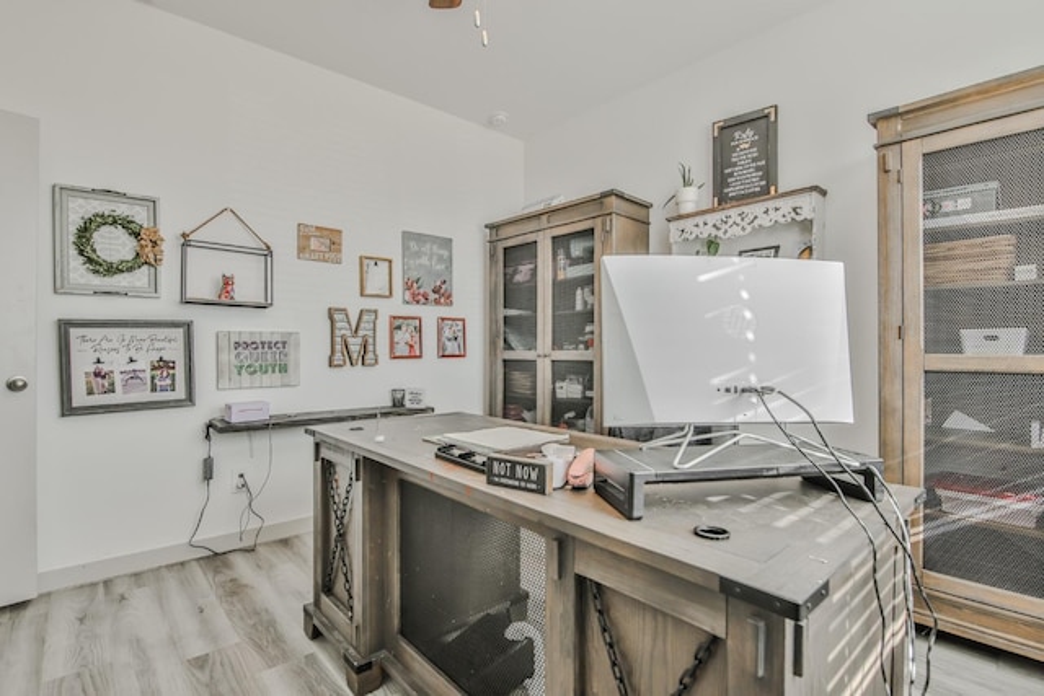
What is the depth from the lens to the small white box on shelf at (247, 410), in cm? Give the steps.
Edge pixels: (224, 414), (270, 410)
True span across the line of sight ≈ 24.7 cm
Span in the image = √((270 - 224)² + (414 - 410)²) = 46 px
Focal length ≈ 510 px
Distance from the camera = focal length × true span / span in the image = 510 × 24.7 / 46 = 273.8 cm
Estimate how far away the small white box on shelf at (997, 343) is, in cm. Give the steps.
Edge pixels: (959, 342), (1028, 340)
True span across the line of sight ≈ 24.3 cm
Span in the image = √((1028 - 959)² + (342 - 340)²) = 69 px
Distance from the camera = focal length × true span / span in the image = 510 × 24.3 / 69 = 179.6 cm
